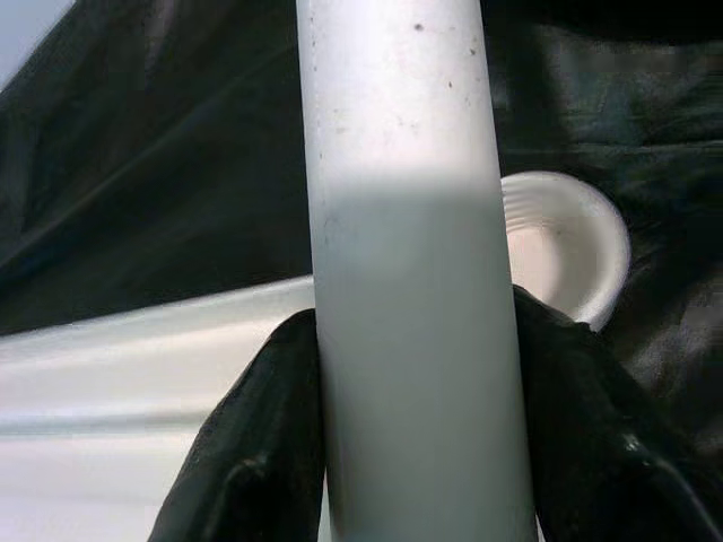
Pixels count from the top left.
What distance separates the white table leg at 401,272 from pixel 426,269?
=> 0.4 cm
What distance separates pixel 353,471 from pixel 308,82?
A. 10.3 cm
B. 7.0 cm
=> B
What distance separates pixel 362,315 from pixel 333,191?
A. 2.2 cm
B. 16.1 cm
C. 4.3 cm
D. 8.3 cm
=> A
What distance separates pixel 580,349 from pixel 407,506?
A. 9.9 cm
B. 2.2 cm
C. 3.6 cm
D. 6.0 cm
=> C
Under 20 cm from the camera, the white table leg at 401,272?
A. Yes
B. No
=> A
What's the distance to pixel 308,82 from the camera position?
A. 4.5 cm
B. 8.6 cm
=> B
